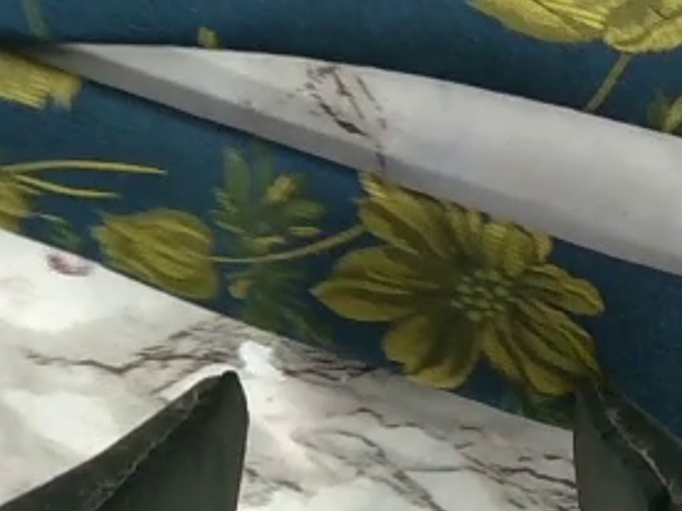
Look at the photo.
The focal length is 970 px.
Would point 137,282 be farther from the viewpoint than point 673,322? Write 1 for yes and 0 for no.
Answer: 1
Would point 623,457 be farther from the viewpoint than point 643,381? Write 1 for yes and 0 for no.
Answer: 0
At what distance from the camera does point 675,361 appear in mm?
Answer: It's roughly 143 millimeters from the lens.
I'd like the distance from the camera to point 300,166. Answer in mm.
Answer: Roughly 145 millimeters from the viewpoint.
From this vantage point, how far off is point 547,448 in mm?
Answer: Roughly 162 millimeters from the viewpoint.
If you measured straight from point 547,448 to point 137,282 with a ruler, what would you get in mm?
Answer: Straight line: 75 millimeters.
